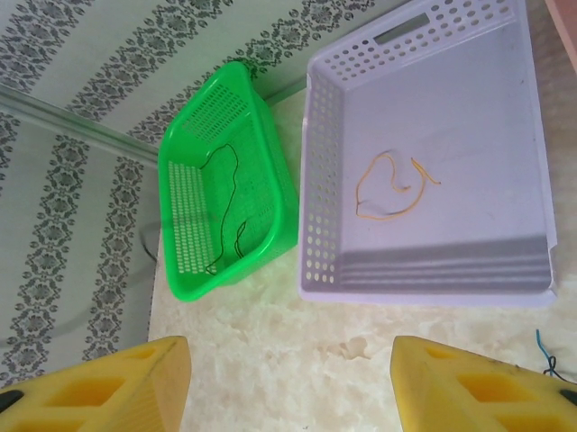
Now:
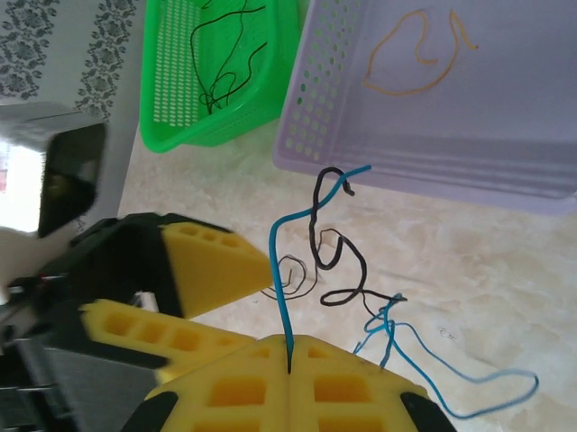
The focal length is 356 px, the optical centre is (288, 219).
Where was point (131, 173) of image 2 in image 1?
[154, 320]
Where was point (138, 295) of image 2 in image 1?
out of view
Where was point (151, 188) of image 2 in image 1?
[177, 331]
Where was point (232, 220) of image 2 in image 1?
[264, 349]
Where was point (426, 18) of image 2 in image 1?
[392, 157]
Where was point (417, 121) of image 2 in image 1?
[409, 236]
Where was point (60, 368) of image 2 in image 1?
out of view
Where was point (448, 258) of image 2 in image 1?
[472, 349]
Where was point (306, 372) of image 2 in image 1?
on the gripper
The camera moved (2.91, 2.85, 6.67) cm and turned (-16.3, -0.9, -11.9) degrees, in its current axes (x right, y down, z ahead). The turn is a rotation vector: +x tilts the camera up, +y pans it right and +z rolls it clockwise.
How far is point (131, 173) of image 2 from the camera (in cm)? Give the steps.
Match in image 1: (154, 320)
Lens distortion: small
Corrected for the turn = (154, 320) rotated by (16.3, 0.9, 11.9) degrees = (157, 189)
Disparity in x = 157 - 131 = 26 px
Pixels from centre = 157 - 288 = -131 px
Depth = (focal length × move right - pixels from centre × move ahead) / disparity = (356 × 2.91 - (-131) × 6.67) / 26 = (1035.96 - (-873.77)) / 26 = 1909.73 / 26 = 73.5 cm
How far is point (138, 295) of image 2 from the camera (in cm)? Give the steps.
Match in image 1: out of view, so can't triangulate
Estimated depth ≈ 20.0 cm
